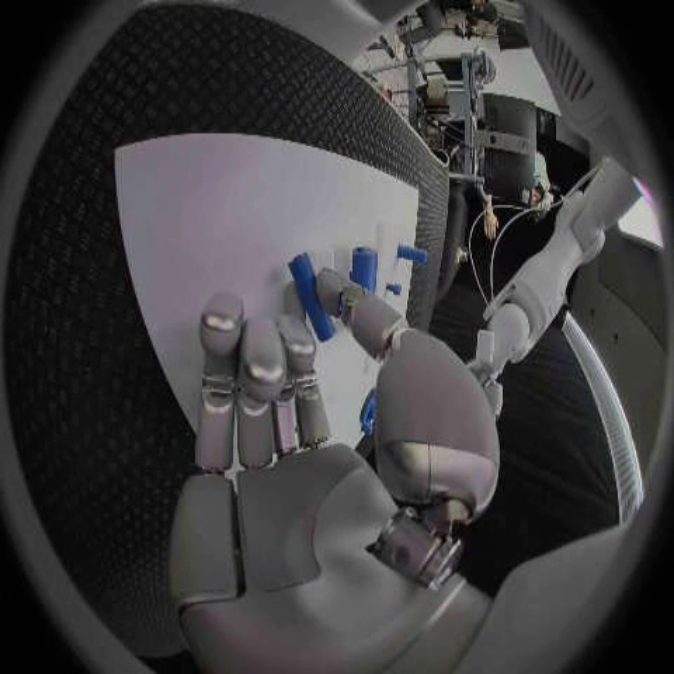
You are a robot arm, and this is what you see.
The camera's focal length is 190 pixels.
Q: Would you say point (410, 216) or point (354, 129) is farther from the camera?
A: point (410, 216)
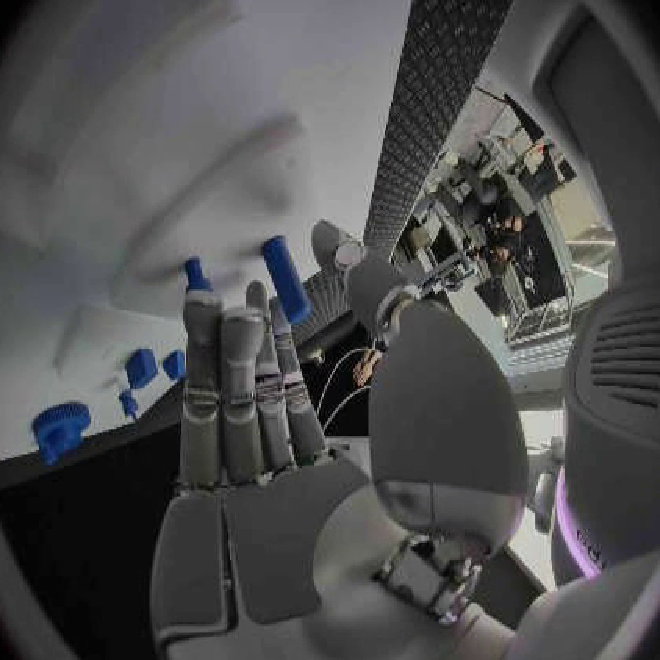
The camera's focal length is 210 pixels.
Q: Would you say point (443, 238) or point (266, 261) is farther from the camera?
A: point (443, 238)
